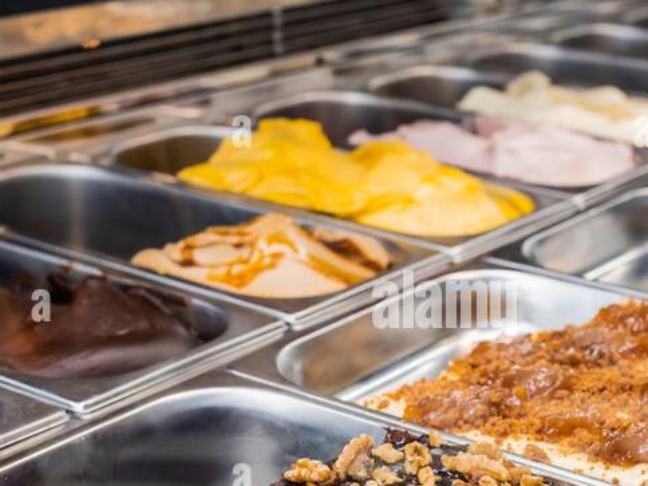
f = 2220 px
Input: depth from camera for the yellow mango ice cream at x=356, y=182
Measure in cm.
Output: The yellow mango ice cream at x=356, y=182 sits about 127 cm away.
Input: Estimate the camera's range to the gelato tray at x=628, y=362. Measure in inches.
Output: Its depth is about 41 in.
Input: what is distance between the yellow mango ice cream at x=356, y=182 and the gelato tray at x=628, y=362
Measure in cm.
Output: ~28 cm
